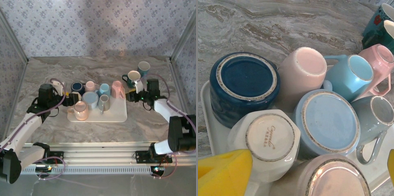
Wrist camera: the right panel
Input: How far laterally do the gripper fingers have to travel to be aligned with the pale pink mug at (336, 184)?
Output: For the pale pink mug at (336, 184): 1.6 cm to the right.
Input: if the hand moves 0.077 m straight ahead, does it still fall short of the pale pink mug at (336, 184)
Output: no
